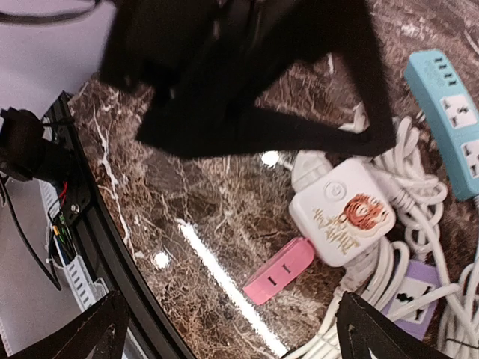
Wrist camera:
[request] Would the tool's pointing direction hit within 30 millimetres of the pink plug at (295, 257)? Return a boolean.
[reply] false
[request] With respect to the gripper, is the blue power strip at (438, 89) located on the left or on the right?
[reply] right
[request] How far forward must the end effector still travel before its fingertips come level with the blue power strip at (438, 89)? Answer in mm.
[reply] 145 millimetres
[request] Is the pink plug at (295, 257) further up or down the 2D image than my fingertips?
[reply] up
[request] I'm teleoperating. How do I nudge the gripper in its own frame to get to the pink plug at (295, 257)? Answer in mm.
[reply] right: 40 millimetres, down: 26 millimetres, forward: 59 millimetres
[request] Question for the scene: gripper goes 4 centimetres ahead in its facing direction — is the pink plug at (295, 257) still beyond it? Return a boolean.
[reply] true
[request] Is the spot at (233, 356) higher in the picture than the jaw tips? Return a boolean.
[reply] false
